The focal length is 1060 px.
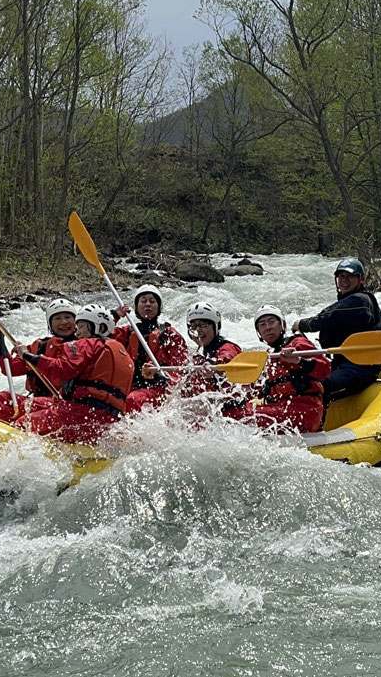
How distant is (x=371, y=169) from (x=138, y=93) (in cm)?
698

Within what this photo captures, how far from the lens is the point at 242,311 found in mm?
17095

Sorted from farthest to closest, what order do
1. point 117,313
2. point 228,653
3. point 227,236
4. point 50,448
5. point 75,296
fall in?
point 227,236
point 75,296
point 117,313
point 50,448
point 228,653

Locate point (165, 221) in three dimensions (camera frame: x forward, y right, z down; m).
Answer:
(35.70, -0.81, -3.90)

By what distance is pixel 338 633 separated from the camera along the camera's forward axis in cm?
427

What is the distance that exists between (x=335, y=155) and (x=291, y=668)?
20.0m

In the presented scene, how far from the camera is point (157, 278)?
2172 centimetres

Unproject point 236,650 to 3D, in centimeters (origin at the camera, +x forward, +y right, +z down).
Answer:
(418, 18, 125)

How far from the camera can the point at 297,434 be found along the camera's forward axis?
688 centimetres

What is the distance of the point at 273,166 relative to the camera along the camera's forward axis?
117ft

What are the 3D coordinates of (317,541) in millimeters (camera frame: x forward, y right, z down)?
(5417, 657, 1053)

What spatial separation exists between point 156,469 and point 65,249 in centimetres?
1916

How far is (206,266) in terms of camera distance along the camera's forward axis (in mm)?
23454

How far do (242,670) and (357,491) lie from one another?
2219mm

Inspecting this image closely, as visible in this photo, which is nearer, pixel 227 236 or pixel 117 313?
pixel 117 313

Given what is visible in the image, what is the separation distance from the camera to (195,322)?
7.54 m

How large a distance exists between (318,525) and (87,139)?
23.3 meters

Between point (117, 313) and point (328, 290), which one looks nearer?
point (117, 313)

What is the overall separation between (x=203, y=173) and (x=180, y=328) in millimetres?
24591

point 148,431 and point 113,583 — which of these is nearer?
point 113,583

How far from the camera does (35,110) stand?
24.3 m

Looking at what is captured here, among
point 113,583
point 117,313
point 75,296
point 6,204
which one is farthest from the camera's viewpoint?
point 6,204

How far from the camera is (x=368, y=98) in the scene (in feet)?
76.0
